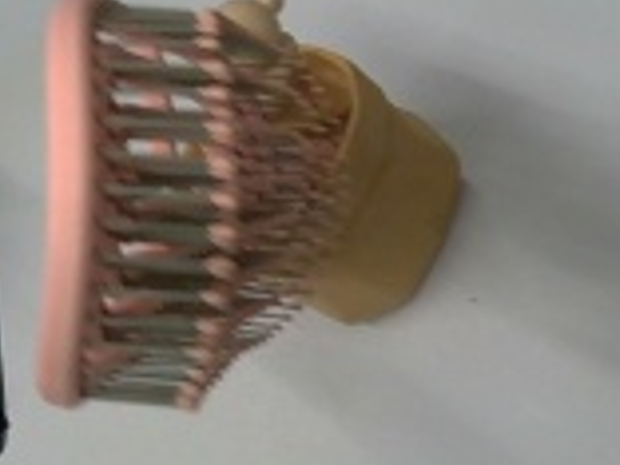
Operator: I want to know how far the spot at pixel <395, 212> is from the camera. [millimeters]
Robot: 283
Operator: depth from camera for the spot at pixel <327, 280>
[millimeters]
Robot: 285
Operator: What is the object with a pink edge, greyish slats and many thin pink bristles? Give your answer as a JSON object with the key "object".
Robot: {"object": "a vented hairbrush"}
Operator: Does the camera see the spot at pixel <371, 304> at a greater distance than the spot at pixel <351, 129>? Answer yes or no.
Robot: yes
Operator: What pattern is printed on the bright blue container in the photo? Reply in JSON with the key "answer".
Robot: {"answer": "The container isn't bright blue; it's a plain mustard-tan colour, with no printed pattern visible."}
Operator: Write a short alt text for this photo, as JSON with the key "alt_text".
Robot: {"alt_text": "Blurry close-up of a pink and grey vented hairbrush in front of a mustard-tan container on a pale grey surface."}
